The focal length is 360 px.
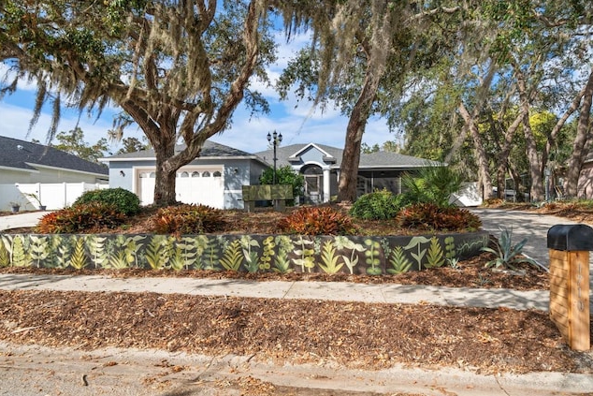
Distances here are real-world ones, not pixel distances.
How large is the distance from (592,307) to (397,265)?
2.54m

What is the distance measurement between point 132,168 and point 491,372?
57.9ft

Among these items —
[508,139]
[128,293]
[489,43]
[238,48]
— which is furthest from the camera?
[508,139]

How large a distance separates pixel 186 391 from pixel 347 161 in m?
8.32

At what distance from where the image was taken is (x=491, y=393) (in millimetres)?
2818

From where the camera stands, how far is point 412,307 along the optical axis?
14.0ft

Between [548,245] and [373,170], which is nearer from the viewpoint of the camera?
[548,245]

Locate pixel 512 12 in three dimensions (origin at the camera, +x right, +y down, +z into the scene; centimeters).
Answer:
(398, -342, 659)

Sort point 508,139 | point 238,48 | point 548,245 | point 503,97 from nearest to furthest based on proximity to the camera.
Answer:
point 548,245 < point 238,48 < point 503,97 < point 508,139

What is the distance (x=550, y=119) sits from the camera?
26064mm

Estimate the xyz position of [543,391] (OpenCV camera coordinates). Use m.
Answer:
(1.97, 1.54, 2.84)

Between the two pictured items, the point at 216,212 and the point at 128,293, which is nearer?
the point at 128,293

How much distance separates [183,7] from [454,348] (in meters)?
8.63

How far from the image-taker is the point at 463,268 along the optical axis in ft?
19.8

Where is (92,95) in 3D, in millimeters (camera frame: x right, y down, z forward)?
(-5020, -2526, 8758)

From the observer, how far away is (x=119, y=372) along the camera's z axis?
319cm

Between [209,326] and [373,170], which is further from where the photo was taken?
[373,170]

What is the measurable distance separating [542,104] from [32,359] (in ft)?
75.5

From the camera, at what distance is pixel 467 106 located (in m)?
18.5

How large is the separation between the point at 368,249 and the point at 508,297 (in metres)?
2.09

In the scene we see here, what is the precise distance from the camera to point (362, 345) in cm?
347

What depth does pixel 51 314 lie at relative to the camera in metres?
4.30

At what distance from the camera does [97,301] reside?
4656mm
